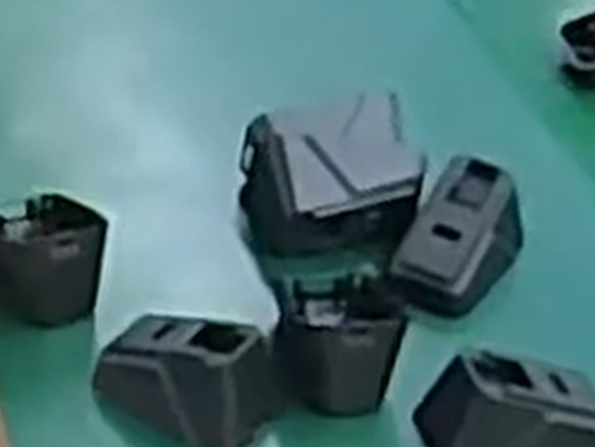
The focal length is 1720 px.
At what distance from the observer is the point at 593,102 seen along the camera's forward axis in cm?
89.5

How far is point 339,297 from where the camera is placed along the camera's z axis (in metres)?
0.709

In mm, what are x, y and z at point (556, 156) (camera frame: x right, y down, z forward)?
(123, -31, 849)

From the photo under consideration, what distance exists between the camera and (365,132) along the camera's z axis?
75.7 cm

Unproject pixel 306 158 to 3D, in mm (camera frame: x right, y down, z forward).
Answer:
(4, -27, 737)

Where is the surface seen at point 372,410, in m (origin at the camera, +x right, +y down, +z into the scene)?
(0.029, 0.072, 0.669)

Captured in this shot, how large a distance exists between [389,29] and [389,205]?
0.246 meters

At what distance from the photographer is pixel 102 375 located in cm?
68.4

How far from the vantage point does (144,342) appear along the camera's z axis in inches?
26.08

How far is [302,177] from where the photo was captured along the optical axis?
734 millimetres

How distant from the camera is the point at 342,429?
672 mm

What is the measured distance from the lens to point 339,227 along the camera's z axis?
735mm

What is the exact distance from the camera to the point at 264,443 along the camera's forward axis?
2.185ft
